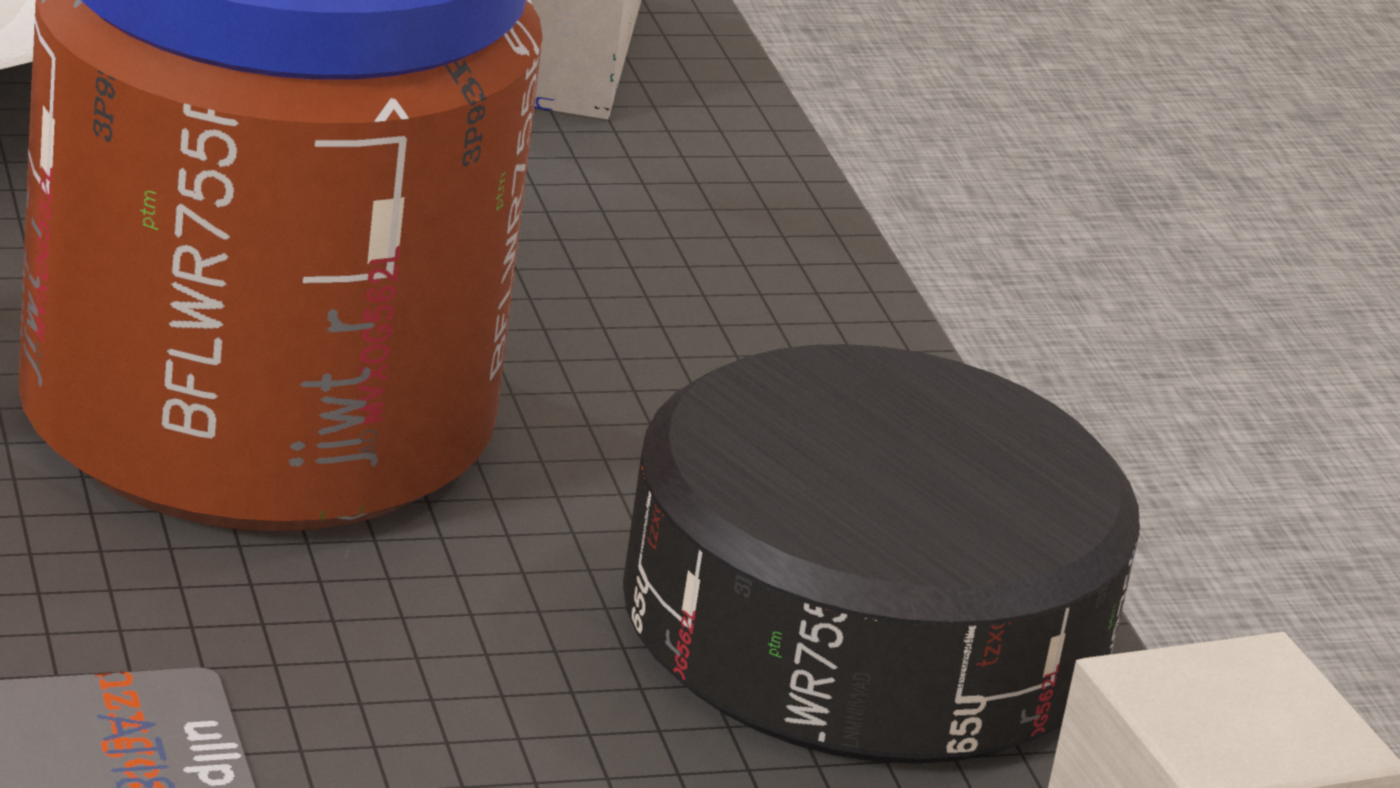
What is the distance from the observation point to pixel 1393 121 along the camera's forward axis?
288.6 cm

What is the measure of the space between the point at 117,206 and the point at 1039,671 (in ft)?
0.558

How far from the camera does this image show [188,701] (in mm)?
596

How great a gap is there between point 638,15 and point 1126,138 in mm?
1977

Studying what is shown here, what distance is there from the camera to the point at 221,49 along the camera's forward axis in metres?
0.595

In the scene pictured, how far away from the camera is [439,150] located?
61.1 centimetres

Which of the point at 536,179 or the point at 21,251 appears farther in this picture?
the point at 536,179

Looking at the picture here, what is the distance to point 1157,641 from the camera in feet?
7.213

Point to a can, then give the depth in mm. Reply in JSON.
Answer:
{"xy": [877, 551], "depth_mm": 598}

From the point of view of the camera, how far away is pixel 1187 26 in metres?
2.993

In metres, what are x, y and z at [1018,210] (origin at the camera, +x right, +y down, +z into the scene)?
(0.229, -0.132, 2.667)

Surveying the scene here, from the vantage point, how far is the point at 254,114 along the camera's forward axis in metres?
0.597

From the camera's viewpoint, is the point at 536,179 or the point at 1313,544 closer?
the point at 536,179

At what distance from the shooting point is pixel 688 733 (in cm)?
60.8

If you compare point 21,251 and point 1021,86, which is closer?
point 21,251

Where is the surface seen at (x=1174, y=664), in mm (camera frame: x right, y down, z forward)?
(74, 42, 575)

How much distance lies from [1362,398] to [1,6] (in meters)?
1.795

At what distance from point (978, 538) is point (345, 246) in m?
0.115
